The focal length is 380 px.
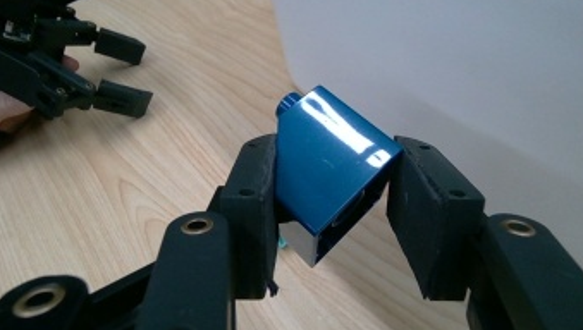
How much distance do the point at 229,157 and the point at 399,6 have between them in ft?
0.534

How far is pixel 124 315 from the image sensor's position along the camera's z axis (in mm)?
64

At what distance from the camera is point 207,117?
0.302m

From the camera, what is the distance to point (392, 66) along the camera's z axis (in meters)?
0.175

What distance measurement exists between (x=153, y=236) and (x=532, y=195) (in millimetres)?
210

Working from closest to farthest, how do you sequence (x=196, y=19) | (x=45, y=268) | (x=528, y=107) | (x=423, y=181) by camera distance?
(x=423, y=181) < (x=528, y=107) < (x=45, y=268) < (x=196, y=19)

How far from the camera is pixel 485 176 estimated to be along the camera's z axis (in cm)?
17.0

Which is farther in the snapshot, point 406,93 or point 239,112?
point 239,112

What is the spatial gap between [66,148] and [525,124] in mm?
317

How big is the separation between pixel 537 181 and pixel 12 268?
297 millimetres

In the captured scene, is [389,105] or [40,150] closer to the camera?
[389,105]

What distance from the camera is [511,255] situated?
0.196ft

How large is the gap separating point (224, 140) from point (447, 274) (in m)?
0.227

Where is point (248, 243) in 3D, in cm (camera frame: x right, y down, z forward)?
(-0.8, 1.5, 7.4)

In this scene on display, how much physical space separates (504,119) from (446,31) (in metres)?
0.041

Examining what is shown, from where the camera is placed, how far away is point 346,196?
0.294 ft

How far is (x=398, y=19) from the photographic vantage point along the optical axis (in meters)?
0.153

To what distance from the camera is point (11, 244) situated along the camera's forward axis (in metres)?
0.254

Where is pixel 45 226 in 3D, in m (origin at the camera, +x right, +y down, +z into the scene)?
(-0.166, 0.041, 0.259)

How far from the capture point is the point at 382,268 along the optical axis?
8.03 inches

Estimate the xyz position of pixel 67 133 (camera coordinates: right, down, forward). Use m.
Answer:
(-0.186, -0.027, 0.316)

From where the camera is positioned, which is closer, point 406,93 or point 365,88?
point 406,93

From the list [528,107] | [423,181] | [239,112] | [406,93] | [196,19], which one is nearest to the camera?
[423,181]
